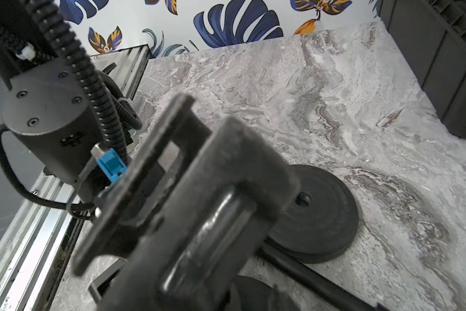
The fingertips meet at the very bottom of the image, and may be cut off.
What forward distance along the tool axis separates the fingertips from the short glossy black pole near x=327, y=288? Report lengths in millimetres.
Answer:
88 millimeters.
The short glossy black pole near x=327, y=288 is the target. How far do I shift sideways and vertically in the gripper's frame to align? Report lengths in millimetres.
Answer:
99 millimeters right, 97 millimeters down.
